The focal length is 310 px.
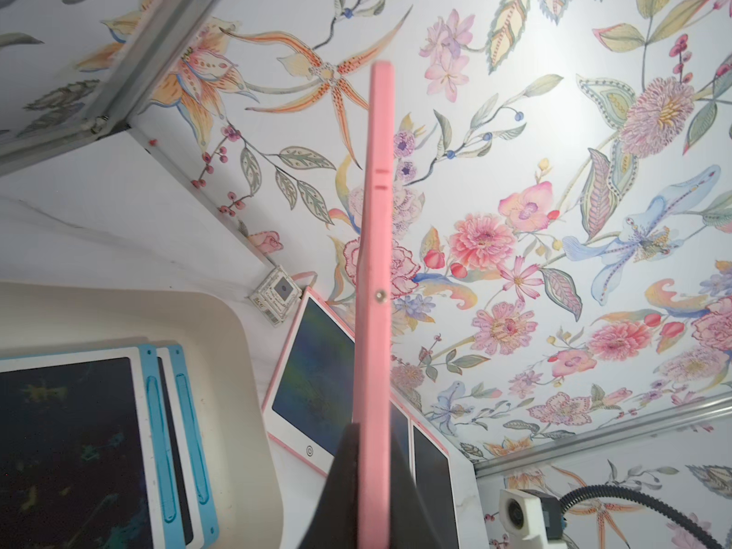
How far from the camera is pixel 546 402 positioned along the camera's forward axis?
0.793 m

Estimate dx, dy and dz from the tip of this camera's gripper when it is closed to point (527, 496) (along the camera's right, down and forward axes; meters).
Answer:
(0.143, 0.137, 0.180)

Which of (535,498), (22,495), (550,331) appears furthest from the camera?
(550,331)

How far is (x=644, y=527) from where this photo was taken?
2.301ft

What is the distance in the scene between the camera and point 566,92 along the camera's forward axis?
416mm

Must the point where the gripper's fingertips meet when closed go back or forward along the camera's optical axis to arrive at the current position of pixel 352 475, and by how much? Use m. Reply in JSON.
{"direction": "back", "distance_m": 0.023}

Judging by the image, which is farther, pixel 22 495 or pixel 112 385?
pixel 112 385

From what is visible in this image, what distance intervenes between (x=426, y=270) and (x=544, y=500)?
375 millimetres

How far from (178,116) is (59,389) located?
0.378 meters

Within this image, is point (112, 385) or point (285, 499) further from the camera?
point (285, 499)

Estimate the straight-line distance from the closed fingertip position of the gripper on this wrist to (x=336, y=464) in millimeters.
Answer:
21

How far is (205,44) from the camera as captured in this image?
41.5 cm

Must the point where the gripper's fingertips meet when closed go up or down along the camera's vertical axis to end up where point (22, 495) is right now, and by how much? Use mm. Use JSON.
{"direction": "down", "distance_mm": 96}

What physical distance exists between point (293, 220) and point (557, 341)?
1.999 feet

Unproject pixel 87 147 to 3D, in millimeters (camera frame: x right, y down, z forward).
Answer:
(-343, -147, 382)

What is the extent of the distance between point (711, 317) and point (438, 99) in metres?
0.700

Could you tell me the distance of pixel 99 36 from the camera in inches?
13.20

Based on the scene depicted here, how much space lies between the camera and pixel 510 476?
36.43 inches

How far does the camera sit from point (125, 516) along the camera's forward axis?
0.259 meters

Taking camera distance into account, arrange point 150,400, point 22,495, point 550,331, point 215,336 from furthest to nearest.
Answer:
point 550,331
point 215,336
point 150,400
point 22,495

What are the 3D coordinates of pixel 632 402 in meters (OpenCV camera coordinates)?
(0.678, 0.304, 0.775)

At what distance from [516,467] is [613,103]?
0.919 metres

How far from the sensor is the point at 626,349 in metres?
0.676

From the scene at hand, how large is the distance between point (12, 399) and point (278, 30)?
17.63 inches

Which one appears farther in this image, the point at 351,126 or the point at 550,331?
the point at 550,331

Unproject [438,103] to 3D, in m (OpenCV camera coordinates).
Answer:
(0.103, -0.231, 0.435)

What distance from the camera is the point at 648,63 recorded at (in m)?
0.392
